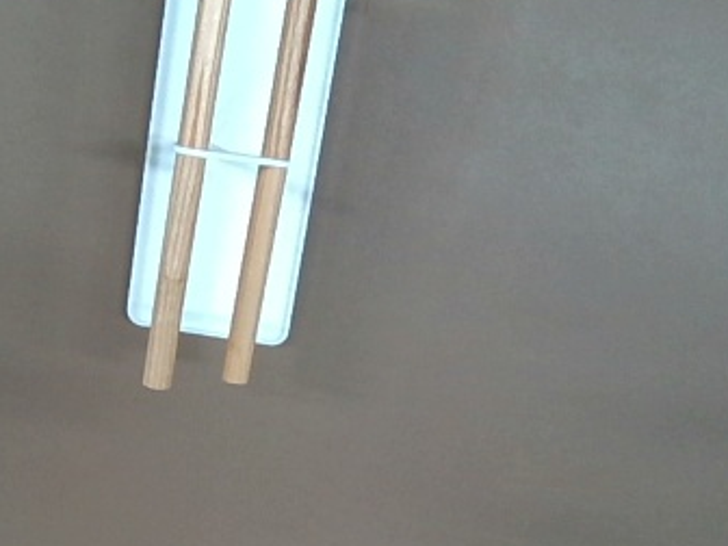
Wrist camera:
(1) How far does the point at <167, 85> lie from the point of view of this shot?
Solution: 0.511 metres
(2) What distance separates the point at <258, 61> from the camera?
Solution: 0.519 metres
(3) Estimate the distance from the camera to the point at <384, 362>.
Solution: 0.562 metres
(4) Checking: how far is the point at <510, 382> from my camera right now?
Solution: 0.577 metres
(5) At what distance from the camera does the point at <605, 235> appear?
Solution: 0.571 metres
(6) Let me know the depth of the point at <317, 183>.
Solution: 0.538 metres
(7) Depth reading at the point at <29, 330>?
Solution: 0.523 metres
